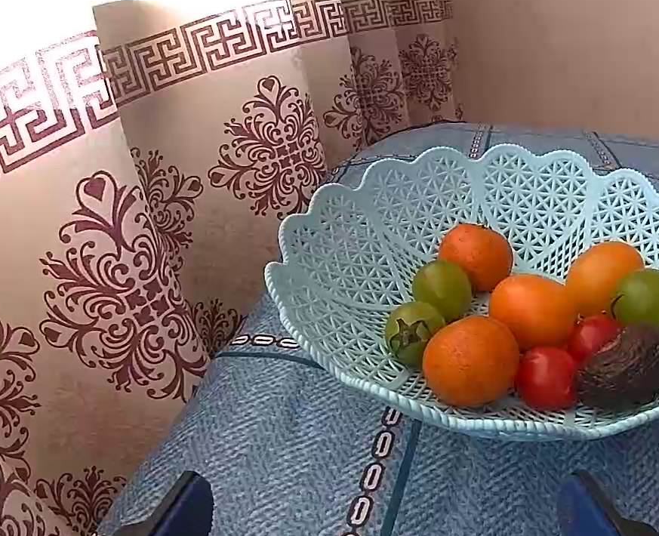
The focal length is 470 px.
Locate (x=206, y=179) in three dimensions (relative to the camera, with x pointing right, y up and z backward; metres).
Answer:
(-0.113, 0.083, -0.412)

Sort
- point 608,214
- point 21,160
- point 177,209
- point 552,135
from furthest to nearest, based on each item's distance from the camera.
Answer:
point 552,135 → point 177,209 → point 608,214 → point 21,160

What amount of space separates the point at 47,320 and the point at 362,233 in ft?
0.616

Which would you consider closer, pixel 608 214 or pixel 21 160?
pixel 21 160

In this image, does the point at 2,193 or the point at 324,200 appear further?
the point at 324,200

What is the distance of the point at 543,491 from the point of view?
14.2cm

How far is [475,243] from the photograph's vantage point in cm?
22.9

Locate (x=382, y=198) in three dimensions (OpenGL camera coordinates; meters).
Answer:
(0.031, 0.042, -0.276)

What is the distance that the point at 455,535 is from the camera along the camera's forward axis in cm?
13.5

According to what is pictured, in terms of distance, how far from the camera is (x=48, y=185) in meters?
0.192

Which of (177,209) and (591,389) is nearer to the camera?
(591,389)

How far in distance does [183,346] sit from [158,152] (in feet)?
0.640

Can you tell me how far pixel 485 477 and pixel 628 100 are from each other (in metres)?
1.190

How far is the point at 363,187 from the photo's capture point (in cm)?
27.2

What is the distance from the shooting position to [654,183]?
0.321 metres

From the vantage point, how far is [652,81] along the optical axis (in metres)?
0.905

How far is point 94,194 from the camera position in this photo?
20.4 cm

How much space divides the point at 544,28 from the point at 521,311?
43.24 inches

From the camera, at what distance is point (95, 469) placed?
0.936ft

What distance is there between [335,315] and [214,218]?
0.816 ft

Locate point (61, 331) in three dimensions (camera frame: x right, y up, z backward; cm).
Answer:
(-15.4, -2.9, -23.2)

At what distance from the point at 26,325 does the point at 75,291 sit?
49 millimetres

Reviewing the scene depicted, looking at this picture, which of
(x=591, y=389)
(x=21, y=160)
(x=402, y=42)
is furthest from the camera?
(x=402, y=42)
